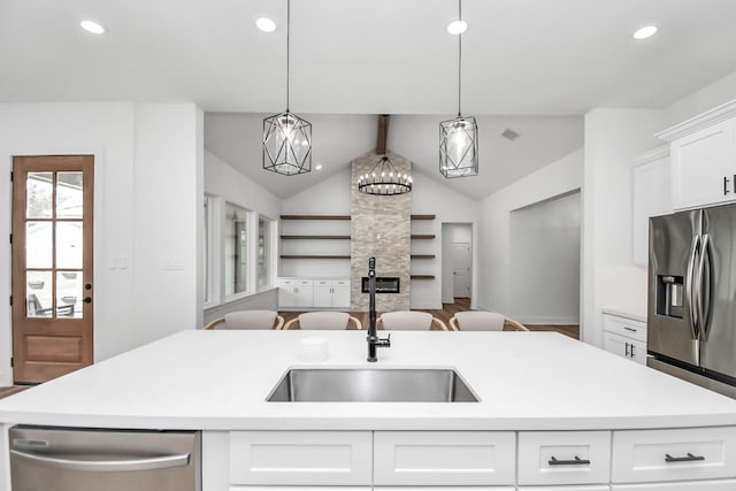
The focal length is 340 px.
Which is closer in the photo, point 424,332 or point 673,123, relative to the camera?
point 424,332

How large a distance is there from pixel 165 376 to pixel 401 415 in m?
0.93

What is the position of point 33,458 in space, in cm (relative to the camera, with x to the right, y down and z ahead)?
(-97, 62, 98)

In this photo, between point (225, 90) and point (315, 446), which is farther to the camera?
point (225, 90)

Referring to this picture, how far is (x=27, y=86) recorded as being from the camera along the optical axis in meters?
2.84

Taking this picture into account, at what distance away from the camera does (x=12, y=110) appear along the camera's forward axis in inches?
122

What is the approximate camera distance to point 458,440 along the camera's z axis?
3.19ft

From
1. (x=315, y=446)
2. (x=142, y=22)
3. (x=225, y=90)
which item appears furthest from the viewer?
(x=225, y=90)

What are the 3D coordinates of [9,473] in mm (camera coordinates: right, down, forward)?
(-1064, 676, 1000)

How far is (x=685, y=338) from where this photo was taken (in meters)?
1.91

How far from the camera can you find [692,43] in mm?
2229

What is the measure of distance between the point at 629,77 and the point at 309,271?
6.71 meters

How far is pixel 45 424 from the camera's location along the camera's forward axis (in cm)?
100

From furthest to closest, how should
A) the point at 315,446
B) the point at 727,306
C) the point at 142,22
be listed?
the point at 142,22, the point at 727,306, the point at 315,446

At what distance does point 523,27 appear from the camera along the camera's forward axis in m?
2.11

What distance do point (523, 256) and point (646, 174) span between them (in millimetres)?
3680

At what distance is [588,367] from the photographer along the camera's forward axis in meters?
1.41

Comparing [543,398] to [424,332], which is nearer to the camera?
[543,398]

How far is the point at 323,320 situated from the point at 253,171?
3.73m

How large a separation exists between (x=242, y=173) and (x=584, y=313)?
491 centimetres

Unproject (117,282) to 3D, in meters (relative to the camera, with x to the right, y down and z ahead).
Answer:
(-2.29, 0.34, 3.09)

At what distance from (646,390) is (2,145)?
496cm

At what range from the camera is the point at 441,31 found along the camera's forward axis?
2.17 metres
